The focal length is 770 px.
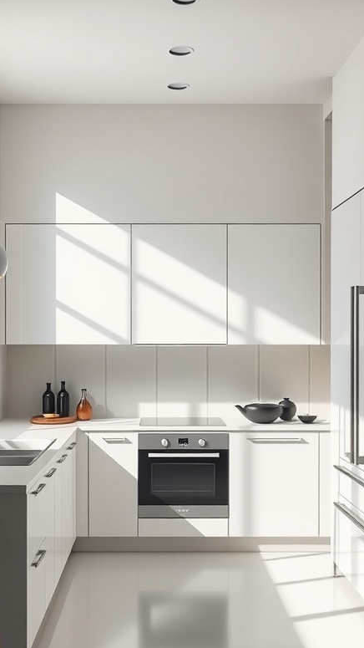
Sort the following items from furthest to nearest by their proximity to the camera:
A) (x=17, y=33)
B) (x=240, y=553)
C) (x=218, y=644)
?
(x=240, y=553), (x=17, y=33), (x=218, y=644)

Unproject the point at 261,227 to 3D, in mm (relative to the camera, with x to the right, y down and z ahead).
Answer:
(571, -687, 5535)

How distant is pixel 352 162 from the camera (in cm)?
439

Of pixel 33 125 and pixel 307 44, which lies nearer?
pixel 307 44

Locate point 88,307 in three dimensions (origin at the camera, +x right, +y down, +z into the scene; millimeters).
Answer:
(-666, -119, 5480)

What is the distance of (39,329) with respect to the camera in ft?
18.0

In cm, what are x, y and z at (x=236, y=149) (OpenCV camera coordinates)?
(40, -127, 565)

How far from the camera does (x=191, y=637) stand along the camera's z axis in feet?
12.3

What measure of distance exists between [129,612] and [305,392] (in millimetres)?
2375

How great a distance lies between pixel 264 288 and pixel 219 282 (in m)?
0.32

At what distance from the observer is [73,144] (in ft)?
18.4

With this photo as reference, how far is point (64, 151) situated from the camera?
5613 mm

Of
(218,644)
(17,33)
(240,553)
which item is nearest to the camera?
(218,644)

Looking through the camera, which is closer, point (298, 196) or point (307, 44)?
point (307, 44)

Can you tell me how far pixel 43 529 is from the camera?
12.0 feet

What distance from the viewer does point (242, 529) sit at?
5.18 meters

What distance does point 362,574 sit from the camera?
4.00 m

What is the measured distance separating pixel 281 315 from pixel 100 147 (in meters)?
1.79

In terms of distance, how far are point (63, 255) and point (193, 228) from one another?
95cm

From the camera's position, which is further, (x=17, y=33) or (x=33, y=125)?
(x=33, y=125)

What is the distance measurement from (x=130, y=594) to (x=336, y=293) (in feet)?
7.05

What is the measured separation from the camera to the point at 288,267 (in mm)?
5521

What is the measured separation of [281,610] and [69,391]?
2431mm
